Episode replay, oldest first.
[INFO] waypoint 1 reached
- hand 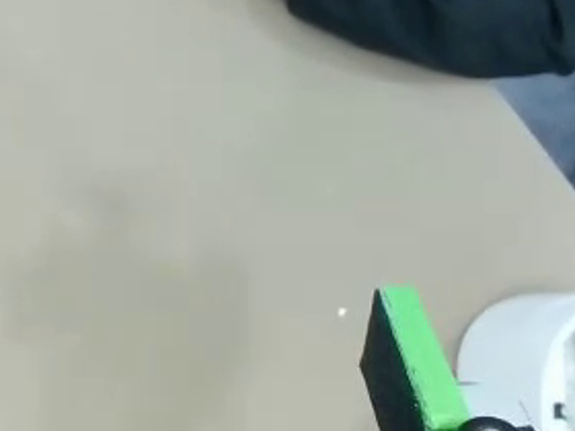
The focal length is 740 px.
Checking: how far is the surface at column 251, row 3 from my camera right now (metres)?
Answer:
Approximately 0.562m.
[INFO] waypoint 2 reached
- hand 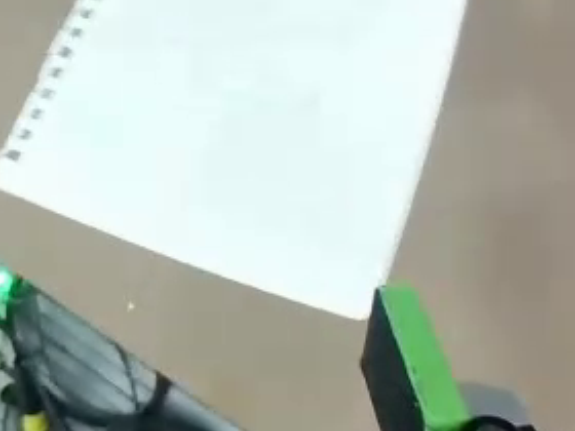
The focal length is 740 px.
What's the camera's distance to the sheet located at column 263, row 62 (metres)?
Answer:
About 0.248m.
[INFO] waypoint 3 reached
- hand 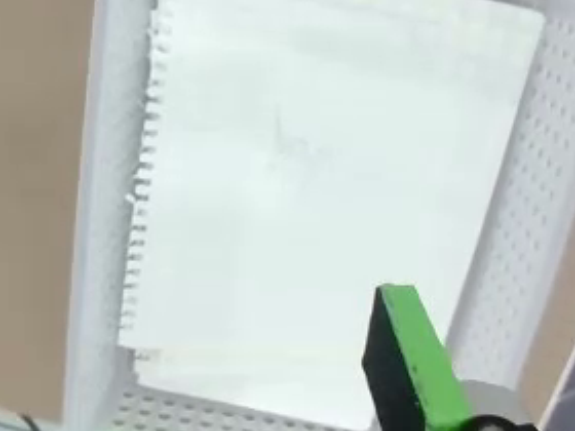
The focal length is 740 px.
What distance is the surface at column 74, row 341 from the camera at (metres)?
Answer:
0.341m from the camera.
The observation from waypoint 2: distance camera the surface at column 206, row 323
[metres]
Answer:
0.563m or so.
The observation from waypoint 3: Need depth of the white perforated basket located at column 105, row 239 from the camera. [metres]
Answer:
About 0.354m from the camera.
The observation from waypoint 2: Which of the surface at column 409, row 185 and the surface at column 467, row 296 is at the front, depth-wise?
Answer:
The surface at column 409, row 185 is in front.
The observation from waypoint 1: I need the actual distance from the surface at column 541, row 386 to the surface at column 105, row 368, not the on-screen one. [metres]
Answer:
Somewhere around 0.298m.
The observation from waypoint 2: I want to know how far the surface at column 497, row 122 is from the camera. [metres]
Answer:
The depth is 0.418m.
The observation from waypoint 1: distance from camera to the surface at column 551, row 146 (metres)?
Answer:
About 1.627m.
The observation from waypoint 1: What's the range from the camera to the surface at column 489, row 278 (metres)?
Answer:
Roughly 0.586m.
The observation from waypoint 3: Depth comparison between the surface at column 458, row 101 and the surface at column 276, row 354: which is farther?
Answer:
My answer is the surface at column 276, row 354.
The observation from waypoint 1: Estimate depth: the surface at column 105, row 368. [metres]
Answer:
It's roughly 0.521m from the lens.
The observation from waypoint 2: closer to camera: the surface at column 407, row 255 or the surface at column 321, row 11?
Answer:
Should be the surface at column 321, row 11.
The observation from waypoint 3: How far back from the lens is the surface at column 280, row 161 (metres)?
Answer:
I'd estimate 0.379m.
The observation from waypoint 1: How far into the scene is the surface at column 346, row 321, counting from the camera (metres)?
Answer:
The camera is 0.559m from the surface at column 346, row 321.
